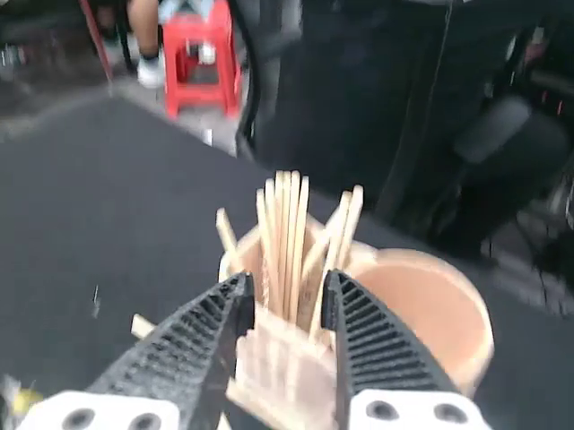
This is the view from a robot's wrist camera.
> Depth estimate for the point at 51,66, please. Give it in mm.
The point at 51,66 lies at roughly 1837 mm from the camera.
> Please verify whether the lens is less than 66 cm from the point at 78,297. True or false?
true
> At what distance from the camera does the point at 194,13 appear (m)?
The distance from the camera to the point at 194,13 is 1.491 m.
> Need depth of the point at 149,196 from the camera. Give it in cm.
The camera is separated from the point at 149,196 by 47.5 cm.
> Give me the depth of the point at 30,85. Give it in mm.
The point at 30,85 appears at a camera distance of 1745 mm.
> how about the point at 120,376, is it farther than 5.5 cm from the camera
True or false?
true
